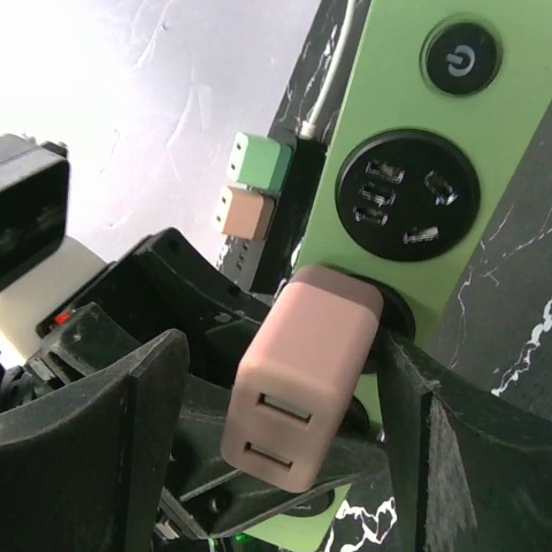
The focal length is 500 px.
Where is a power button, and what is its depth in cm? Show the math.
Pixel: (461, 60)
Edges: (426, 58), (499, 58)
Span in pixels = 499 - 426 = 73 px
True span ≈ 1.6 cm
Distance = focal length * true span / span in pixels = 500 * 1.6 / 73 = 11.0 cm
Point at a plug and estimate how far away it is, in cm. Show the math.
Pixel: (259, 161)
Edges: (230, 154), (286, 170)
Span in pixels = sqrt((286 - 230)^2 + (170 - 154)^2) = 58 px
True span ≈ 5.0 cm
Distance = focal length * true span / span in pixels = 500 * 5.0 / 58 = 43.1 cm
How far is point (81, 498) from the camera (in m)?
0.079
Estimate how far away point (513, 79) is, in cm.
11.0
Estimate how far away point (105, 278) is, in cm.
19.1
